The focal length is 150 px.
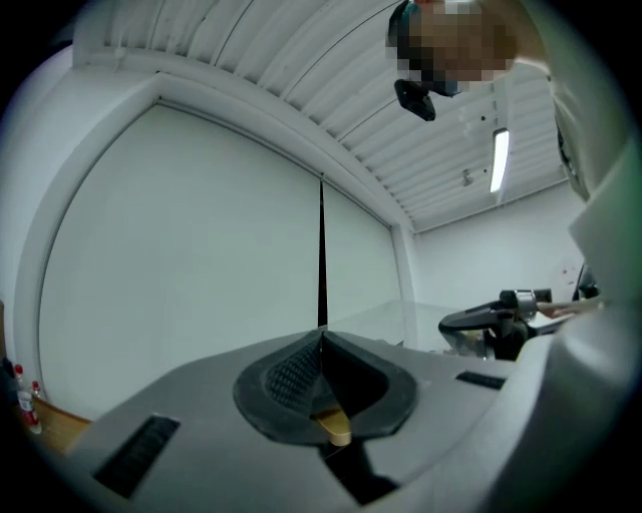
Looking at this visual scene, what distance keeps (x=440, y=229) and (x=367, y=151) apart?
254.7cm

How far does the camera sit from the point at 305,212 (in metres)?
1.321

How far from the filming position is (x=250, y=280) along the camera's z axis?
85.0 centimetres

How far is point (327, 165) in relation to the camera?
4.953ft

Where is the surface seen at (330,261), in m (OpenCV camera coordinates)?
(0.085, 0.040, 1.358)

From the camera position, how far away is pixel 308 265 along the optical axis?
1.196 metres

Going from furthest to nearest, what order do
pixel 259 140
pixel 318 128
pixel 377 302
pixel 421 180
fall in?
pixel 421 180 > pixel 377 302 > pixel 318 128 > pixel 259 140

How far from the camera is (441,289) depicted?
265.1cm

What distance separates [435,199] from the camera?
237.2cm

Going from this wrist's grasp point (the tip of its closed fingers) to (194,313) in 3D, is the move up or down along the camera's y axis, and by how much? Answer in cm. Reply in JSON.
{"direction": "down", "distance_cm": 22.6}

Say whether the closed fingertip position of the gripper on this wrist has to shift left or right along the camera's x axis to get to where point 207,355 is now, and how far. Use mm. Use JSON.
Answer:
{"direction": "left", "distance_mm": 574}

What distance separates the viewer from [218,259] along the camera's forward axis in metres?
0.747

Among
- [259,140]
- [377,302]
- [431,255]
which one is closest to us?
[259,140]

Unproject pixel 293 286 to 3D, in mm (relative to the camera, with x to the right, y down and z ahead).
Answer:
(-197, 210, 1053)

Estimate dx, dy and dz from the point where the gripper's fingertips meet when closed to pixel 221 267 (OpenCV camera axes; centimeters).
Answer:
(-55.9, 0.5, 63.8)

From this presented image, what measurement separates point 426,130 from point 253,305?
240.1 cm

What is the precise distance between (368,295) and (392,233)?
5.159 feet

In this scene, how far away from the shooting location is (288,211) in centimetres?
118.8

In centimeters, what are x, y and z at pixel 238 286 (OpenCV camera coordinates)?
(-47.1, 16.8, 79.1)

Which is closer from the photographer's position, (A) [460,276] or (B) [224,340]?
(B) [224,340]

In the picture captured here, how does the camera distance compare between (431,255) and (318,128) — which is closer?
(318,128)

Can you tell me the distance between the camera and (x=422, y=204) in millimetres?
2540

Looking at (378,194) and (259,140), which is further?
(378,194)

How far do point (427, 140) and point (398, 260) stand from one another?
1.888 metres

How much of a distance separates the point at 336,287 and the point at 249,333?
80.3cm

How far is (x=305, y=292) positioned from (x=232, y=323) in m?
0.547

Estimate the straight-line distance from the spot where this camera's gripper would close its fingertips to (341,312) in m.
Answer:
1.270
